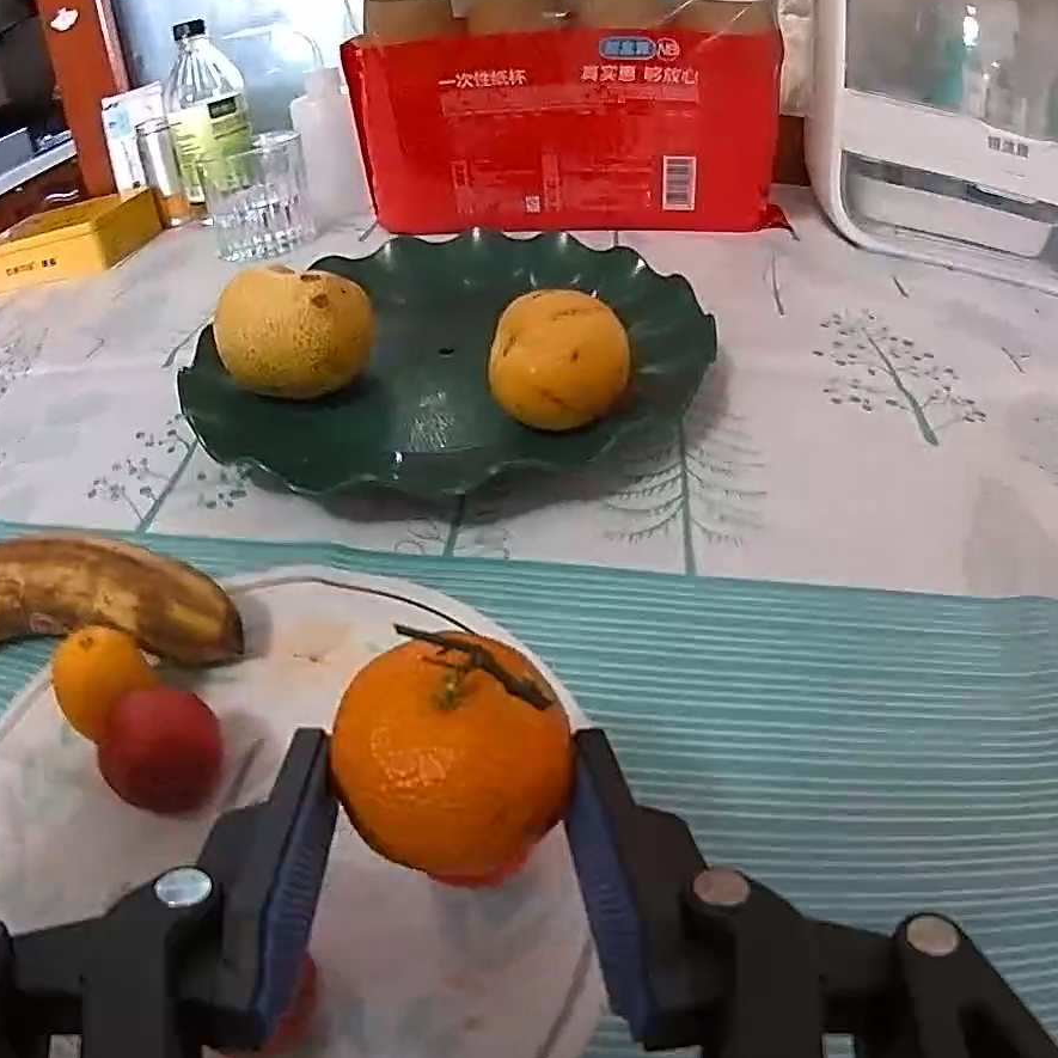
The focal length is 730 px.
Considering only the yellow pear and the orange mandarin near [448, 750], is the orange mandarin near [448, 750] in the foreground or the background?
the foreground
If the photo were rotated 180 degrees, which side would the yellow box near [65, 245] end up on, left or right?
right
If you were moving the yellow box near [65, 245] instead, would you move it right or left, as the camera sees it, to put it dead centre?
right
